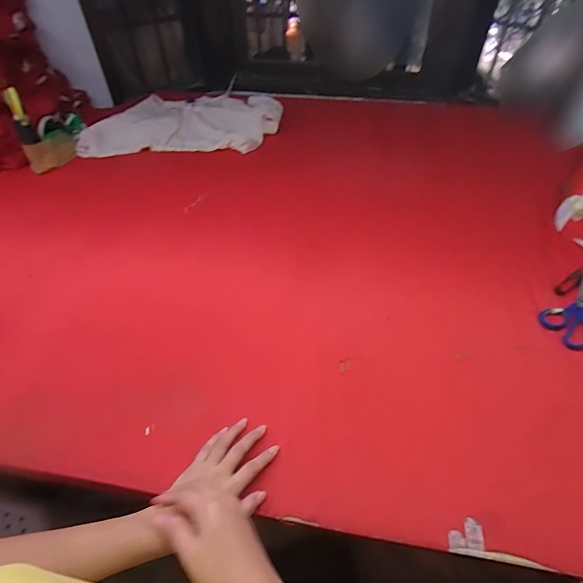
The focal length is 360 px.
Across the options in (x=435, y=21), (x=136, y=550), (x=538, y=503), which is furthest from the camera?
(x=435, y=21)

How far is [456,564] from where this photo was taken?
88.0 centimetres

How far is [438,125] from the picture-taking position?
0.864 metres

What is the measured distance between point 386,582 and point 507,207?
3.146ft

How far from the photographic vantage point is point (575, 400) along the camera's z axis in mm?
534

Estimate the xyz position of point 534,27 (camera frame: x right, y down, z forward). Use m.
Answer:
(0.832, -0.904, 1.235)

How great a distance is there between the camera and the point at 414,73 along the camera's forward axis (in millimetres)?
1373

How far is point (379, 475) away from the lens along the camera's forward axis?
0.489m

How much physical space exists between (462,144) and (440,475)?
727mm

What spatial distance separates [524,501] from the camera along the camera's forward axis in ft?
1.491

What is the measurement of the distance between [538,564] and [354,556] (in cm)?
67.9

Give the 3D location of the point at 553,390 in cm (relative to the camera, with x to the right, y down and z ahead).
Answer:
(39.5, 15.0, 54.4)

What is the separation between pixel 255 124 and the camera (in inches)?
39.48

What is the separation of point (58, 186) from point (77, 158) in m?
0.111

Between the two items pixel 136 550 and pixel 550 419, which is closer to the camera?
pixel 136 550

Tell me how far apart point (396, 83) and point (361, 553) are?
1.603m

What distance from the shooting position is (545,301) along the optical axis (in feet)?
2.077

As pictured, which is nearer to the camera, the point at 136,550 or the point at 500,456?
the point at 136,550

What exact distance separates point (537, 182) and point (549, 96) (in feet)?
1.913

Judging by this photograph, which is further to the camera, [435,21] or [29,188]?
[435,21]

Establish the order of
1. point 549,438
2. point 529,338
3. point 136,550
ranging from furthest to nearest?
point 529,338
point 549,438
point 136,550

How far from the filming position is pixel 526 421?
51.8 centimetres

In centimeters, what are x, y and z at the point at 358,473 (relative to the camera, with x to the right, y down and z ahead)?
(9.2, 25.1, 49.5)
